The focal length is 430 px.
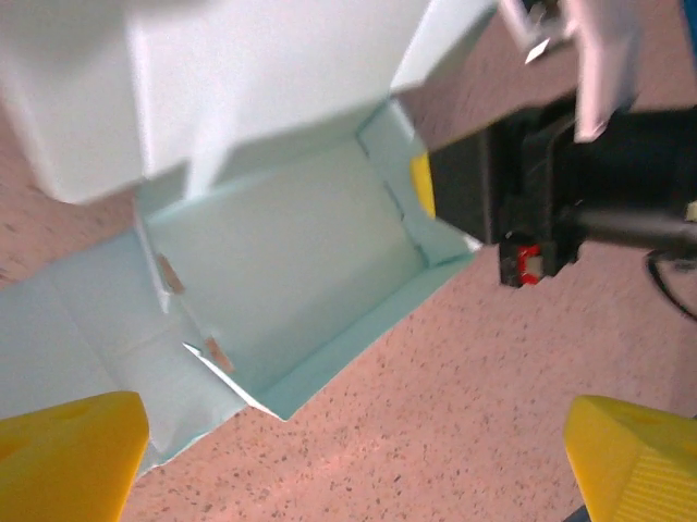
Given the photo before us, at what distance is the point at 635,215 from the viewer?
0.519 ft

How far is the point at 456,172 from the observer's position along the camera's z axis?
7.97 inches

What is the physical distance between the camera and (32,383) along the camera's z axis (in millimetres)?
189

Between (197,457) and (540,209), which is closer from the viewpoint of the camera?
(540,209)

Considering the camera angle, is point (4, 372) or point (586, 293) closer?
point (4, 372)

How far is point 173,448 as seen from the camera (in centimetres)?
20.8

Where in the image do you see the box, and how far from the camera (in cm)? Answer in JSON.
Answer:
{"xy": [283, 272], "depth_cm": 23.1}

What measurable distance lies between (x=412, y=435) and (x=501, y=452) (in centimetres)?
7.9

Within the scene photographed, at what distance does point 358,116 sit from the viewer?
0.243m

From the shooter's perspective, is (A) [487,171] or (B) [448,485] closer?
(A) [487,171]

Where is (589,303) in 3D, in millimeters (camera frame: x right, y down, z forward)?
(206, 37, 358)

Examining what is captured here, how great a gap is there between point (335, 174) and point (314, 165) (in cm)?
1.5

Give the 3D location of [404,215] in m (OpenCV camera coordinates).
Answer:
(0.036, -0.028, 0.271)

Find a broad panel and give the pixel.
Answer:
(251, 76)

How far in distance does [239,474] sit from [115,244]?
138 mm

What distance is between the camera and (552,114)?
17.7 cm

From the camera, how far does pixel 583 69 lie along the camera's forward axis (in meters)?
0.150

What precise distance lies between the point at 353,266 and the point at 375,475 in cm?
13.2

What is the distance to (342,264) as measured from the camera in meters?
0.248
